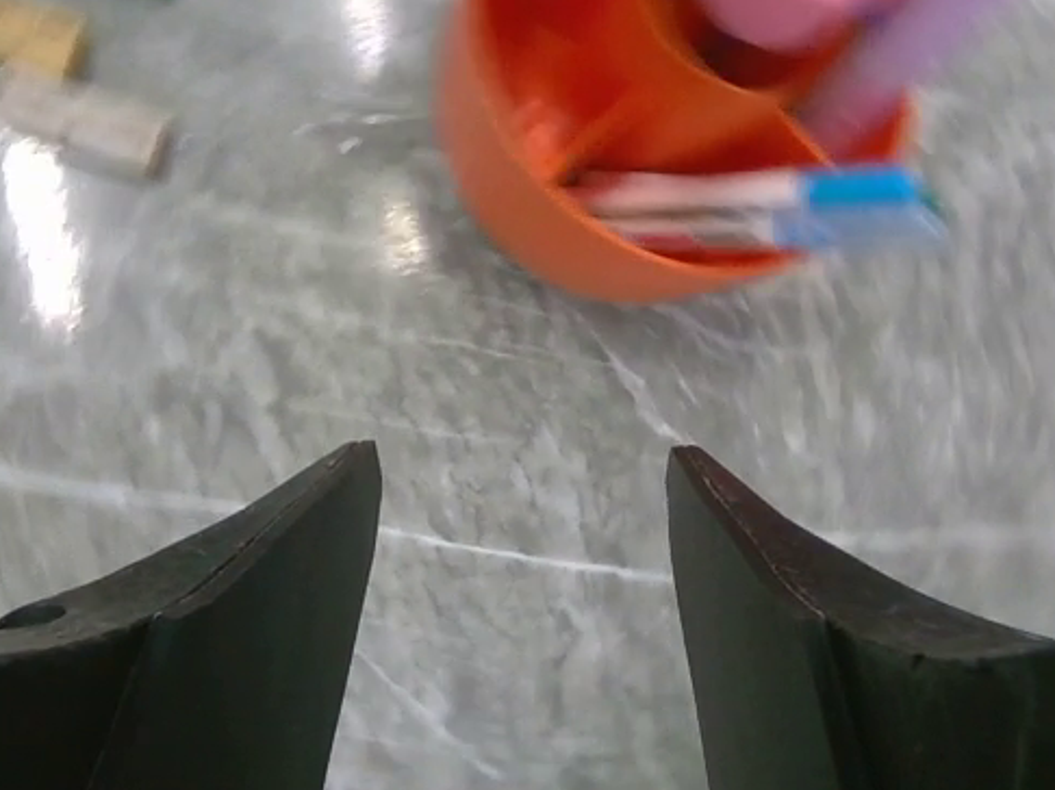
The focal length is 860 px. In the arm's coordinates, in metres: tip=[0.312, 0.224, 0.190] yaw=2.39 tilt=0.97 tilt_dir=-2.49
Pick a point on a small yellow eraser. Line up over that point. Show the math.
Small yellow eraser: pixel (14, 27)
Where the gripper would land: (427, 440)
Error right in the picture ≈ -0.143 m
Error up in the picture ≈ 0.138 m
Picture right, in the arm's axes = (cos(yaw), sin(yaw)) = (cos(2.39), sin(2.39)) = (-0.731, 0.683)
Picture up, in the arm's axes = (-sin(yaw), cos(yaw)) = (-0.683, -0.731)
Move = error right × picture right + error up × picture up = -0.143 × (-0.731, 0.683) + 0.138 × (-0.683, -0.731) = (0.010, -0.199) m
Goal = tip + move = (0.312, 0.224) + (0.010, -0.199) = (0.322, 0.025) m
Distance to move = √(0.010² + (-0.199)²) = 0.199 m
Lined up before moving (within 0.02 m)? 0.199 ≥ 0.02, so no
